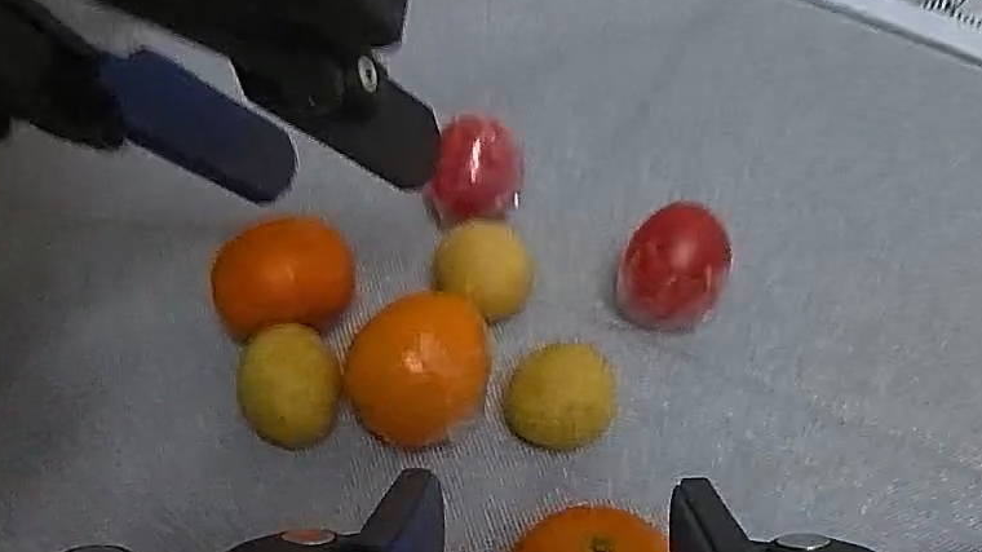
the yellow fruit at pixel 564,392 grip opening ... 27mm
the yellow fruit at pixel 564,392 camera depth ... 231mm
